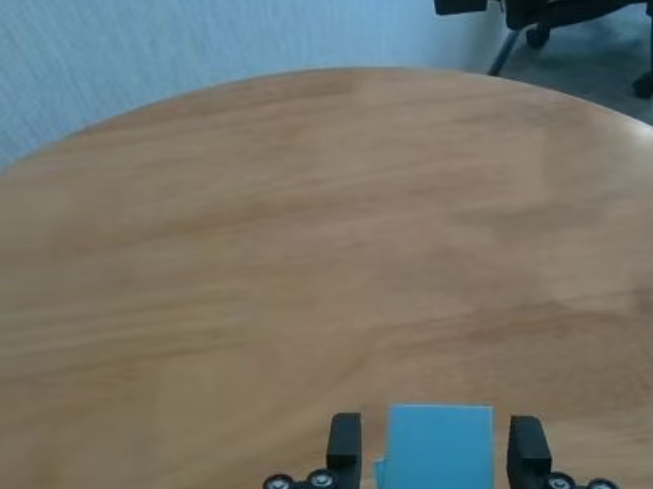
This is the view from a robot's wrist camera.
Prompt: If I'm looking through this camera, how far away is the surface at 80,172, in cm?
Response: The depth is 43.5 cm.

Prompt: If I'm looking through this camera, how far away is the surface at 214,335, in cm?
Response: The depth is 32.6 cm.

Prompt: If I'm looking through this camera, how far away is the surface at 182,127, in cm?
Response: The depth is 44.9 cm.

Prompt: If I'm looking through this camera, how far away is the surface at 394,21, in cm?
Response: The depth is 103.7 cm.

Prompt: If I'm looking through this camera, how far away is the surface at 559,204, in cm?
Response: The depth is 34.2 cm.

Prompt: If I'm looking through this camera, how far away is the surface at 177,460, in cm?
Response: The depth is 28.4 cm.

